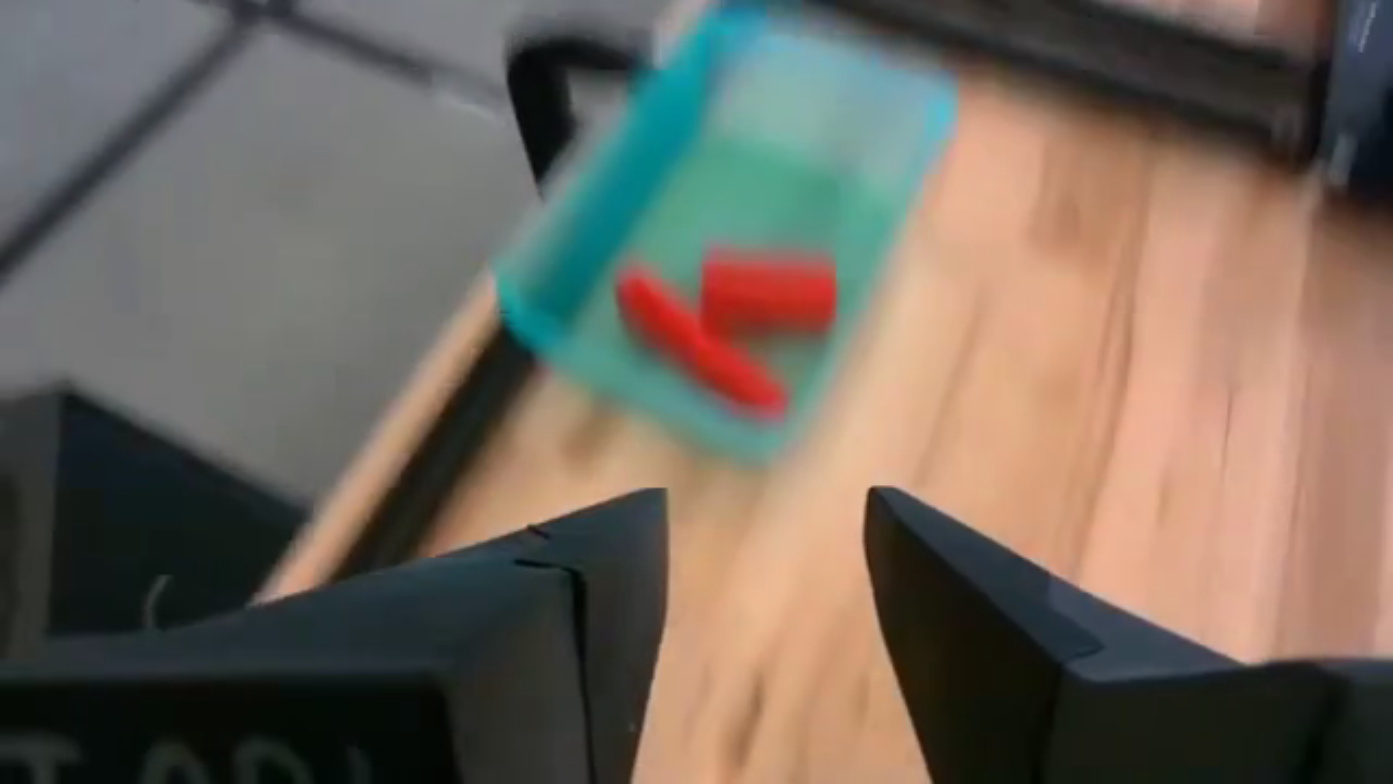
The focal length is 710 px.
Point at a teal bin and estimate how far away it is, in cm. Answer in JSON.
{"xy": [771, 149], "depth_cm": 35.7}
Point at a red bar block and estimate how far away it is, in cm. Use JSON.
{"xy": [767, 286], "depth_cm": 30.2}
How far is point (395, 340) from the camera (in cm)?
124.9
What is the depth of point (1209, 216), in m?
0.34
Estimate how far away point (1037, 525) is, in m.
0.28
